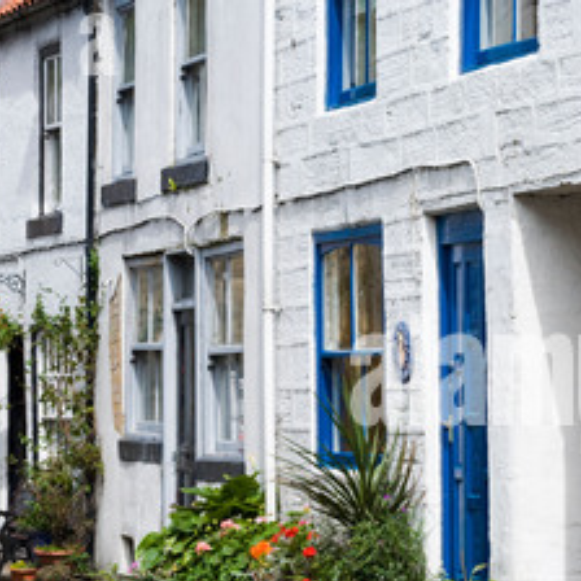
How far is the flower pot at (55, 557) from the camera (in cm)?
1805.5
